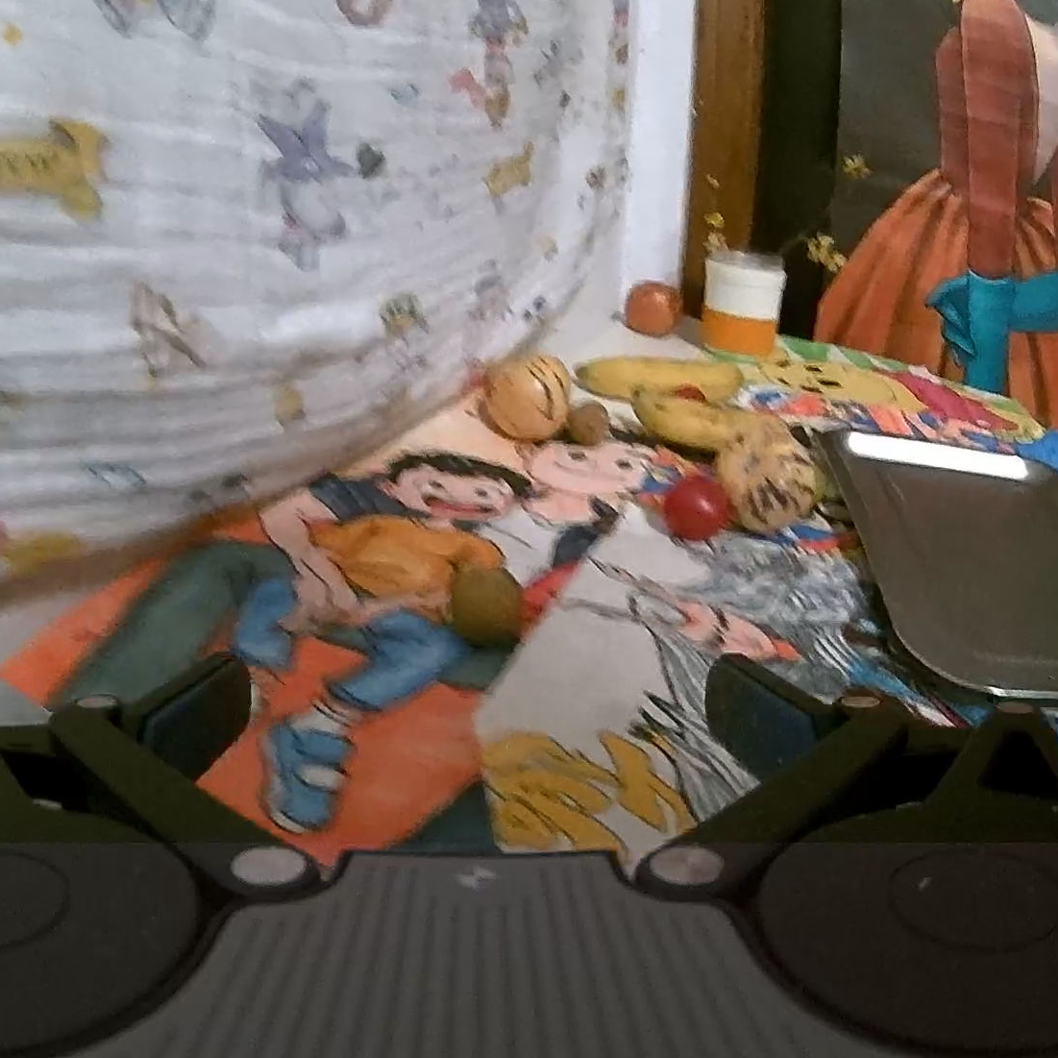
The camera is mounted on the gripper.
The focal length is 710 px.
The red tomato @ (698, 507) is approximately 3 centimeters in width.
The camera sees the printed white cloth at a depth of 18 centimeters.
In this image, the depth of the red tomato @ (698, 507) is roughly 32 centimeters.
